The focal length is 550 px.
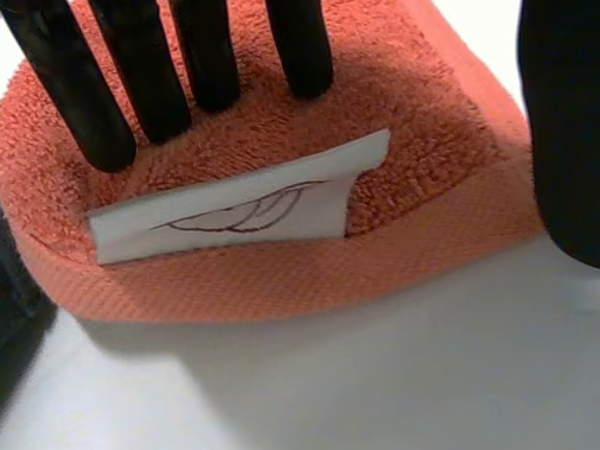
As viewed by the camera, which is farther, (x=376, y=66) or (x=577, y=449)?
(x=376, y=66)

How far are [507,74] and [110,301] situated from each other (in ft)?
0.364

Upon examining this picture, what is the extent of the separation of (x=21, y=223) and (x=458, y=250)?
0.323 ft

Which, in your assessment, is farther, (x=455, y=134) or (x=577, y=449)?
(x=455, y=134)

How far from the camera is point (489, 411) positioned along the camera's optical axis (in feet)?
0.286

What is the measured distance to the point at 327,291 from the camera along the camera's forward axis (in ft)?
0.354

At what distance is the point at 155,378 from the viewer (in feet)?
0.394

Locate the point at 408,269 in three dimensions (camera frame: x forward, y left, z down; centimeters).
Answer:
(10.7, -2.1, 0.9)

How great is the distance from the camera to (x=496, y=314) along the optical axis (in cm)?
9.7

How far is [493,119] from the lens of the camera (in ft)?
0.393

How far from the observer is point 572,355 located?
3.49 inches

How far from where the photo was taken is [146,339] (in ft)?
0.420

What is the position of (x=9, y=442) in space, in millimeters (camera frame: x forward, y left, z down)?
(125, 67, 50)

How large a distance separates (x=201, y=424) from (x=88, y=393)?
3.4 centimetres

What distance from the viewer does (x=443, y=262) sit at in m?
0.106

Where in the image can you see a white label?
(227, 206)

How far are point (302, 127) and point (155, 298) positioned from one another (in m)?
0.057
